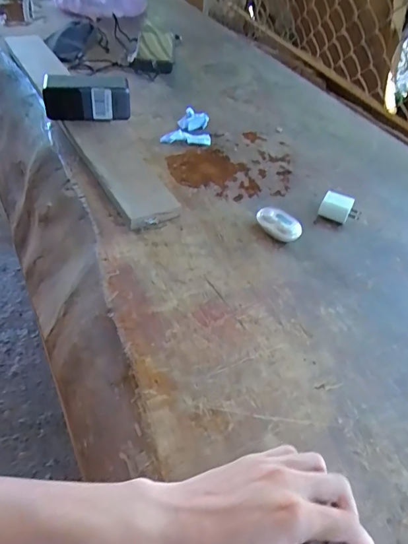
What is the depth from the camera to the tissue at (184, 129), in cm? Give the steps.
Edges: (160, 139), (211, 139)
Actual size across the view: about 8.7 cm
Size in pixels = 211 - 160 = 51 px
Focal length: about 420 px
Distance = focal length * actual size / size in pixels = 420 * 8.7 / 51 = 71.6 cm
